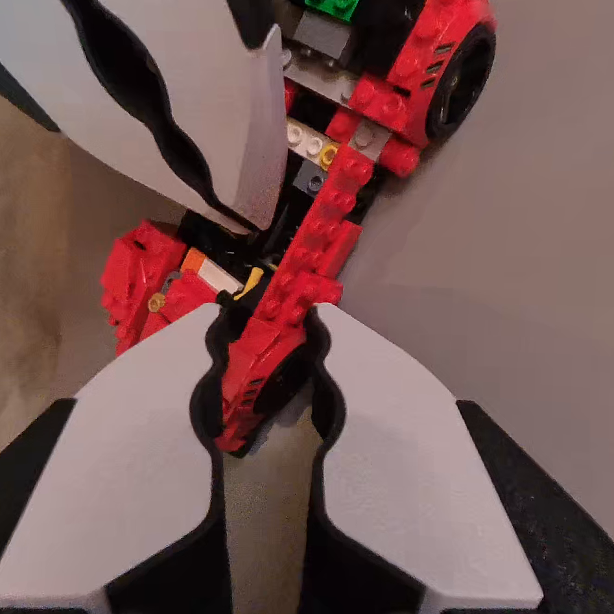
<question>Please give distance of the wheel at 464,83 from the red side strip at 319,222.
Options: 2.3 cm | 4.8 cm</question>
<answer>4.8 cm</answer>
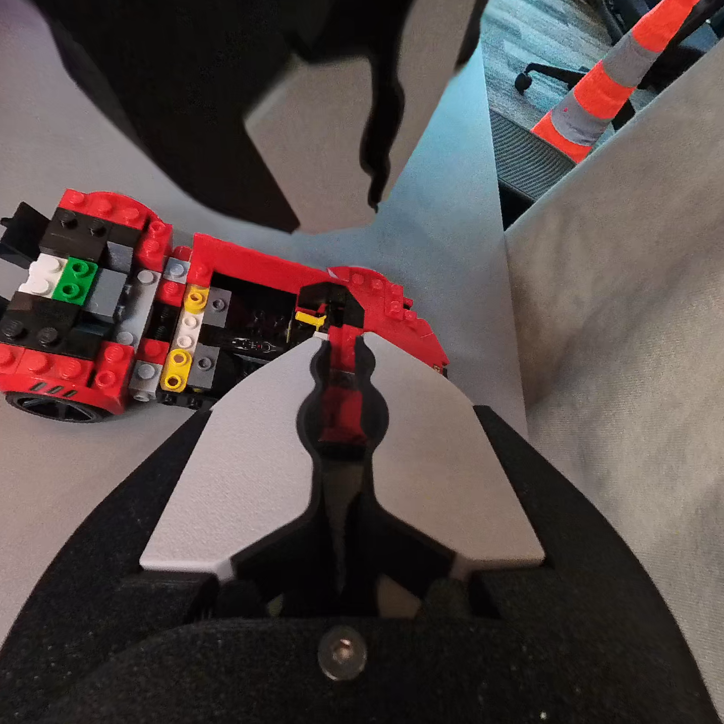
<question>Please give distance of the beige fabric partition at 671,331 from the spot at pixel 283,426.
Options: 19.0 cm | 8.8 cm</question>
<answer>19.0 cm</answer>
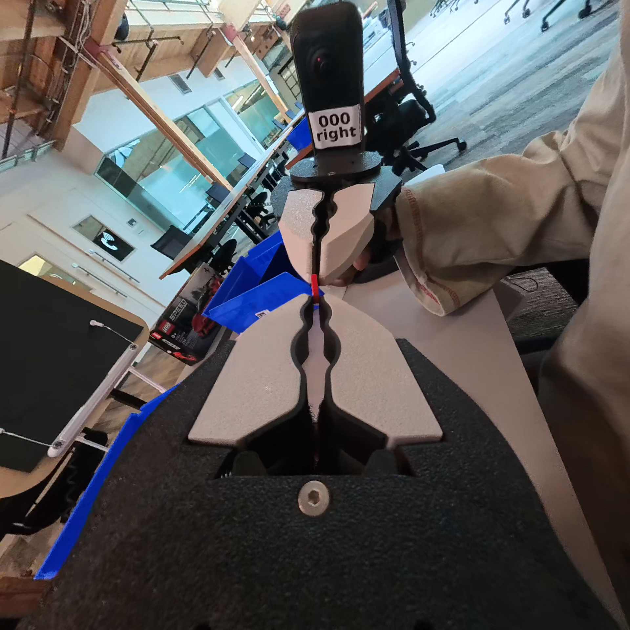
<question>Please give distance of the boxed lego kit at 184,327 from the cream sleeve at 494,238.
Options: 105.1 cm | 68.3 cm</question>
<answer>68.3 cm</answer>
